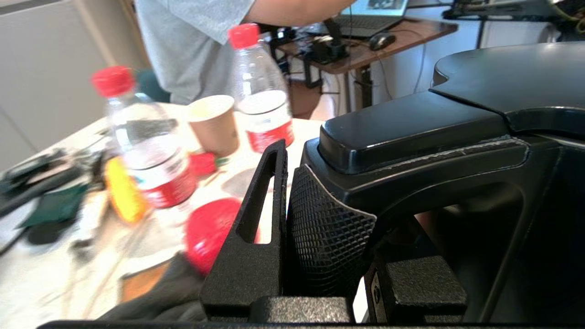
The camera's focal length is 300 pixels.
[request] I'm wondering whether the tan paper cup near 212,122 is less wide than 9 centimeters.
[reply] Yep.
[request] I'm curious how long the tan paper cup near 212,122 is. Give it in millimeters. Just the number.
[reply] 103
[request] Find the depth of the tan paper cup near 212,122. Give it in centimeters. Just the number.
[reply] 44.0
